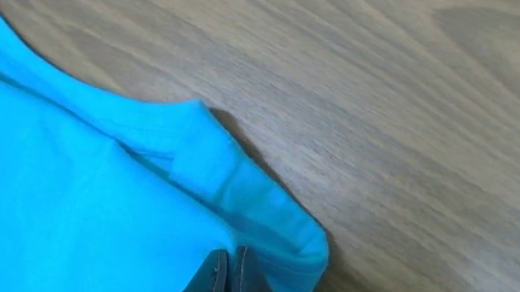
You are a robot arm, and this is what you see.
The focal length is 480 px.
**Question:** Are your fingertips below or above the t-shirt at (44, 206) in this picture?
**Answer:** below

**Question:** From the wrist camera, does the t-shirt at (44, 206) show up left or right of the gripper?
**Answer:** left

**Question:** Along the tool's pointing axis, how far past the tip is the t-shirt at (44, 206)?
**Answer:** 0.044 m

